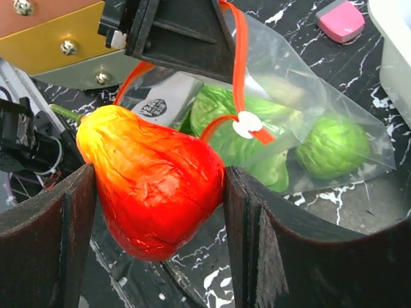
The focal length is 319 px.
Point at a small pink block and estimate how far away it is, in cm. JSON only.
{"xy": [341, 19], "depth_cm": 40.5}
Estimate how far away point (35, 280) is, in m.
0.080
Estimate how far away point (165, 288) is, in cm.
39.5
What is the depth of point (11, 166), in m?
0.439
